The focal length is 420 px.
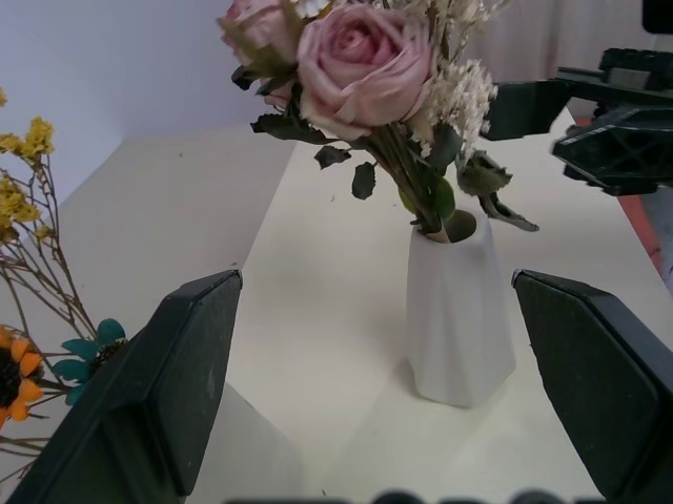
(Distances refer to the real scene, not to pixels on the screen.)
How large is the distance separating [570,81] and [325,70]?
0.133 meters

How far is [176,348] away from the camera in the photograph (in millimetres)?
67

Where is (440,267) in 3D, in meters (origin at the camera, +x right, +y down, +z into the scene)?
(0.058, 0.008, 0.230)

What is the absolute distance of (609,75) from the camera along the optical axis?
0.651 feet

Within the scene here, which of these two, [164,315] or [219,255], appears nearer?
[164,315]

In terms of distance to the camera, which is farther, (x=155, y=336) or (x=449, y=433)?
(x=449, y=433)

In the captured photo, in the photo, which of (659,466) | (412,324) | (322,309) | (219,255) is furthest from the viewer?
(219,255)

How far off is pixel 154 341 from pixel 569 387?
3.09 inches

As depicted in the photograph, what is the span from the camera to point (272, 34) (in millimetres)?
165

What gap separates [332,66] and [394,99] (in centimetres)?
2.7

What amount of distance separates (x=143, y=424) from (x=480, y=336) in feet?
0.779

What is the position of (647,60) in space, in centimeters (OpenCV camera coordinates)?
(14.1, -8.8, 18.5)

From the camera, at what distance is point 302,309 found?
1.363 feet

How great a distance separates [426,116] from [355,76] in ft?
0.116

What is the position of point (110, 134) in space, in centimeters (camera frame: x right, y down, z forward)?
(-44.3, -23.2, 80.8)

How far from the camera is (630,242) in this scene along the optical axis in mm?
380

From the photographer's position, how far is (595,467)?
2.88 inches

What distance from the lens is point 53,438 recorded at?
0.058 meters

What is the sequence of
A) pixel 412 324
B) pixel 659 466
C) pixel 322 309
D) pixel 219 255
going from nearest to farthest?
pixel 659 466 < pixel 412 324 < pixel 322 309 < pixel 219 255

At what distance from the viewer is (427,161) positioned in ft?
0.640

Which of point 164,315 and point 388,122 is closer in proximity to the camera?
point 164,315

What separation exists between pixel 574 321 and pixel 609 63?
0.185 m

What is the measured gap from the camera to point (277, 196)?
1.905 ft
